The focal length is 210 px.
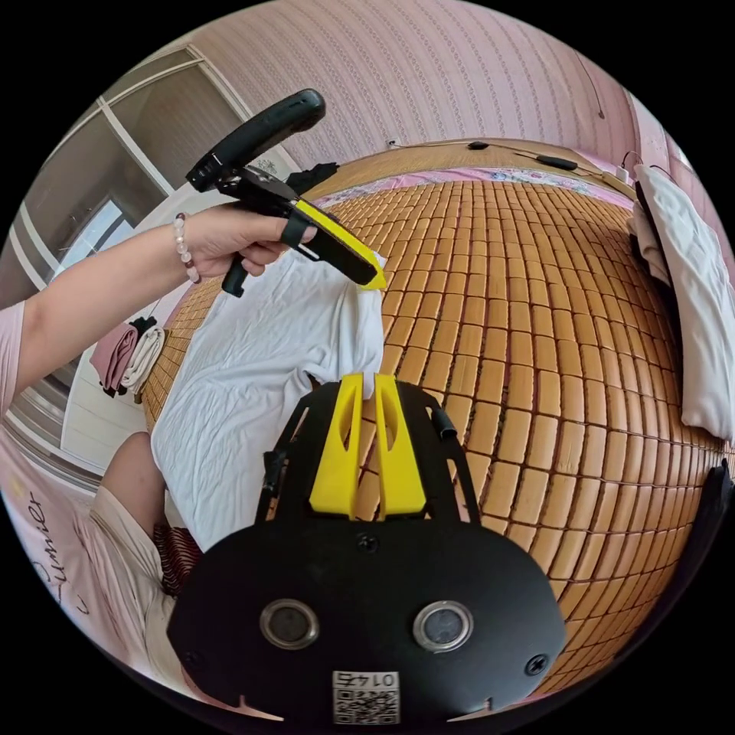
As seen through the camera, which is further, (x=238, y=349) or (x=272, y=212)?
(x=238, y=349)

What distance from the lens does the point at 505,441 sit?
13.8 cm

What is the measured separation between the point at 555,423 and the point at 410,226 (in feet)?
1.199

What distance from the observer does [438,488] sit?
6.1 cm

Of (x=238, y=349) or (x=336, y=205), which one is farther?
(x=336, y=205)

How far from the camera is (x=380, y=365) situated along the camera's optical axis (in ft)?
0.690

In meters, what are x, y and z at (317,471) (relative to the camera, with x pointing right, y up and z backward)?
(-0.017, -0.033, -0.067)

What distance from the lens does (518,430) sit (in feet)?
0.448

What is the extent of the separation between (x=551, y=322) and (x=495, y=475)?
157 millimetres

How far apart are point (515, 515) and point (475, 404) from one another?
0.092 m

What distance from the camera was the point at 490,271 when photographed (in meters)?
0.219

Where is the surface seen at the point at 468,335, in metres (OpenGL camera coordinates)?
(0.096, 0.037, -0.193)

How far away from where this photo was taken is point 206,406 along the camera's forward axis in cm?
30.4

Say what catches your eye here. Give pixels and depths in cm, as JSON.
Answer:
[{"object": "white short sleeve", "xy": [260, 367], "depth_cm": 28.5}]

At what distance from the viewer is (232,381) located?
303 mm

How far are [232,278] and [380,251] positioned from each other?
0.232 m

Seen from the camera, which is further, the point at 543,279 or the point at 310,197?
the point at 310,197

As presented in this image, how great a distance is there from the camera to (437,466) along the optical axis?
0.068 meters
